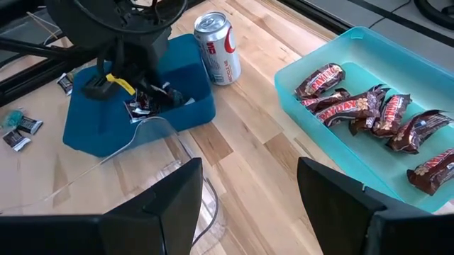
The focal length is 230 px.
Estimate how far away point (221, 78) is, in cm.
43.1
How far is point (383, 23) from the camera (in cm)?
169.0
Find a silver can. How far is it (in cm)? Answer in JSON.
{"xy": [213, 32], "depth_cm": 35.7}
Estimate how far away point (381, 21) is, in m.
1.696
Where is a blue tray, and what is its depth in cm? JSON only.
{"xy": [377, 62], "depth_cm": 38.8}
